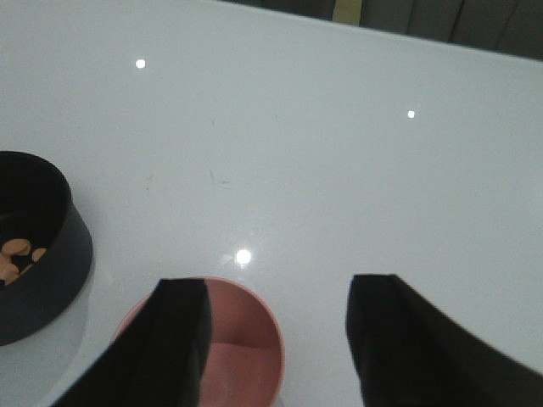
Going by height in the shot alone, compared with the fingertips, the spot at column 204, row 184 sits higher.
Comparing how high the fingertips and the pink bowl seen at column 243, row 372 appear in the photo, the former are higher.
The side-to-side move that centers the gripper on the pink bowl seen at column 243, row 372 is 1.0 inches to the left.
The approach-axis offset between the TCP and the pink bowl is 6.9 inches.
